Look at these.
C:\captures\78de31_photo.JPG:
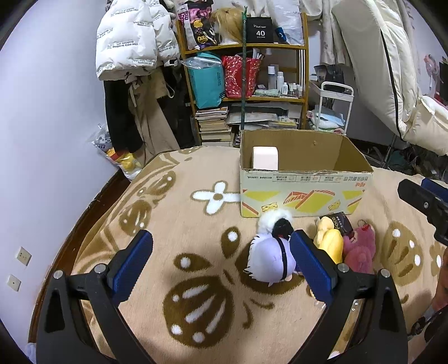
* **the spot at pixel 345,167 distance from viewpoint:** 31.9 cm.
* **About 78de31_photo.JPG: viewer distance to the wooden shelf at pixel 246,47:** 71.2 cm.
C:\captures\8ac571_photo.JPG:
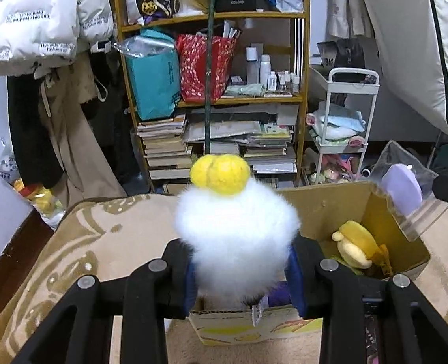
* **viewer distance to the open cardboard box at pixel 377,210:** 28.3 cm.
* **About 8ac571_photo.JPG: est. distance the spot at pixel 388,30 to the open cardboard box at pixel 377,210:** 77.3 cm.
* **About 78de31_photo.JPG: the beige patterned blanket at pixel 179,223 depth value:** 32.2 cm.
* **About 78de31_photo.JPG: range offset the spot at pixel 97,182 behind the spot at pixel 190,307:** 77.0 cm.
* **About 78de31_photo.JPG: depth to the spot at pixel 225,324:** 18.7 cm.
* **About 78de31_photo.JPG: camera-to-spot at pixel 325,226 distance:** 22.0 cm.
